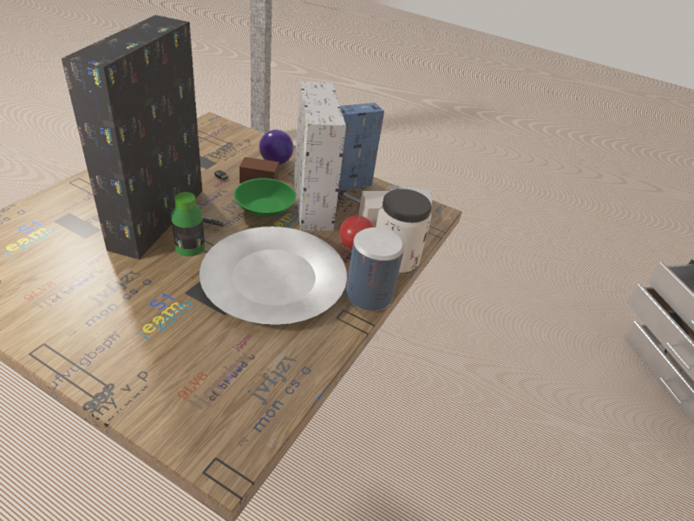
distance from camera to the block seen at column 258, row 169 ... 100 cm
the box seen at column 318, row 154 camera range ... 84 cm
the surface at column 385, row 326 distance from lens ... 188 cm
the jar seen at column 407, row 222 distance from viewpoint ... 81 cm
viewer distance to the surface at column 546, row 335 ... 194 cm
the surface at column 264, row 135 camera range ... 106 cm
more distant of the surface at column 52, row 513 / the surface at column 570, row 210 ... the surface at column 570, row 210
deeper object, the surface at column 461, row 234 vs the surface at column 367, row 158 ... the surface at column 461, row 234
